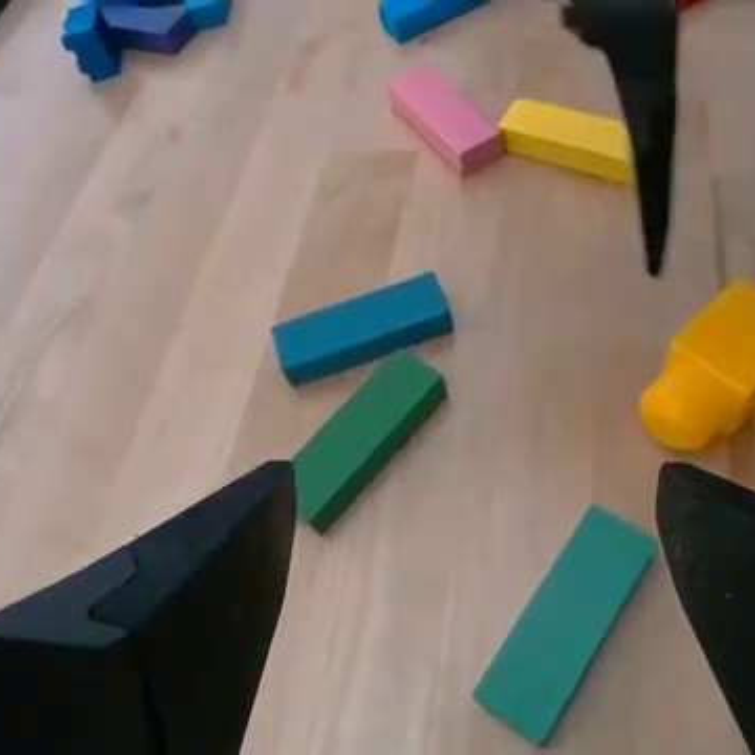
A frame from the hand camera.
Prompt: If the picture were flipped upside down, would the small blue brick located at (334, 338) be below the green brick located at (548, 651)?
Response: Yes

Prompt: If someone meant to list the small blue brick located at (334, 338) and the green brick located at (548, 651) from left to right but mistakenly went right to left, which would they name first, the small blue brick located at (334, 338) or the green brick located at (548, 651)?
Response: The green brick

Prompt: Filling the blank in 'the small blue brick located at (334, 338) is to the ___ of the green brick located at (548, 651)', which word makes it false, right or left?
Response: Right

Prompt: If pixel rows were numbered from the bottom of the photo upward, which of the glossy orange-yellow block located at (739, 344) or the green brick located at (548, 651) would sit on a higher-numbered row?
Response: The glossy orange-yellow block

